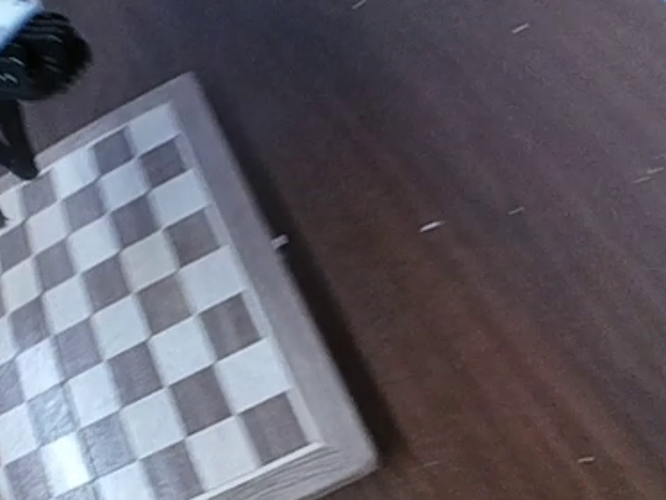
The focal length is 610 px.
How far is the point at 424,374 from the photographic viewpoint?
0.319 meters

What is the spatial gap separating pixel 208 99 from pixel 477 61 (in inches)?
7.62

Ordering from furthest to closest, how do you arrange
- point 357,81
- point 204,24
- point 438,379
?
point 204,24, point 357,81, point 438,379

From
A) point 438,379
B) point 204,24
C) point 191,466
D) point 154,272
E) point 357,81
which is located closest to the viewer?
point 191,466

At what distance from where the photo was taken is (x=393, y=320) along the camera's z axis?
0.335 m

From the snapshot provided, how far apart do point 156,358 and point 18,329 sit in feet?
0.330

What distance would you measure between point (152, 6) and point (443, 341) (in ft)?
1.236

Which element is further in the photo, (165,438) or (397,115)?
(397,115)

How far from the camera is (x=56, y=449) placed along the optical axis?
0.992 ft

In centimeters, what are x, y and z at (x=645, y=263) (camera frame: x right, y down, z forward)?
(18.5, 0.5, 32.7)

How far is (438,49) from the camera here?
415 mm

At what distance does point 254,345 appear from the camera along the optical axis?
12.36 inches

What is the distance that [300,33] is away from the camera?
0.440 m

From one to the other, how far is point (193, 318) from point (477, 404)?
0.526 feet

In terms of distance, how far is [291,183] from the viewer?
15.06 inches

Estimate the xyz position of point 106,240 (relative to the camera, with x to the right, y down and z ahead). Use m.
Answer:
(-0.139, -0.007, 0.356)

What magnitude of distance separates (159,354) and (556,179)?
25.7 centimetres

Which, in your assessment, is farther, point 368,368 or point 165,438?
point 368,368

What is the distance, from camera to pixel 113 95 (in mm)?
444

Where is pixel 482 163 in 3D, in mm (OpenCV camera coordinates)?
(93, -55, 369)

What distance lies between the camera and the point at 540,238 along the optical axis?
34.3cm

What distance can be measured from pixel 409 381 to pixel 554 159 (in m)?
0.167

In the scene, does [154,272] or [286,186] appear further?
[286,186]
